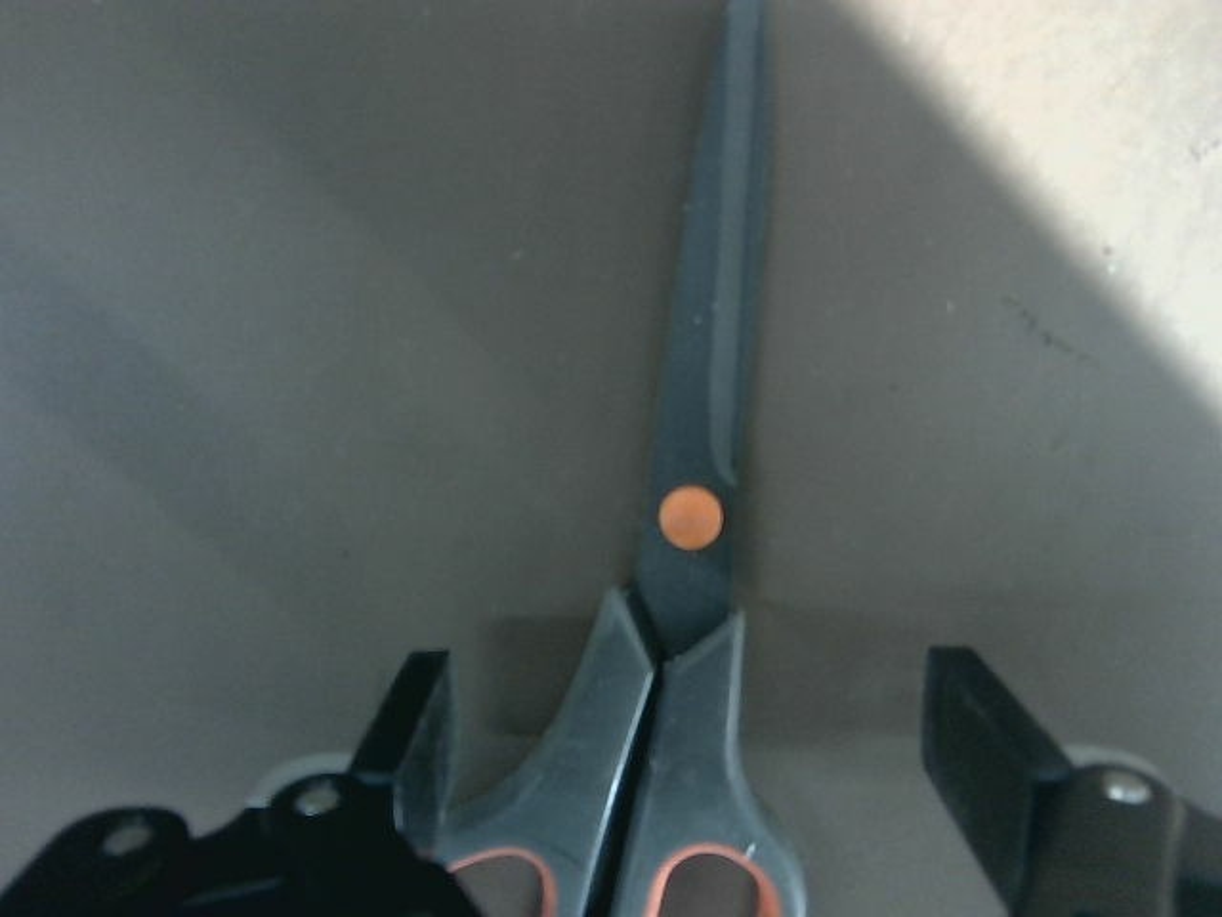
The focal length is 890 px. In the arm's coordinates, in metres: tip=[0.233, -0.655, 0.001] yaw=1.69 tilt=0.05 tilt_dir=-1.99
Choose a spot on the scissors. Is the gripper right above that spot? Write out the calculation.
Scissors: at (684, 554)
Going straight down, the gripper lands at: (690, 672)
Offset right in the picture: about -0.001 m
Offset up in the picture: about 0.024 m
Picture right, in the arm's axes = (cos(yaw), sin(yaw)) = (cos(1.69), sin(1.69)) = (-0.119, 0.993)
Picture up, in the arm's axes = (-sin(yaw), cos(yaw)) = (-0.993, -0.119)
Move = offset right * picture right + offset up * picture up = -0.001 * (-0.119, 0.993) + 0.024 * (-0.993, -0.119) = (-0.024, -0.004) m
Target = tip + move = (0.233, -0.655) + (-0.024, -0.004) = (0.209, -0.659) m
Length of the move = sqrt((-0.024)^2 + (-0.004)^2) = 0.024 m
Lined up (within 0.02 m)? 0.024 >= 0.02, so no
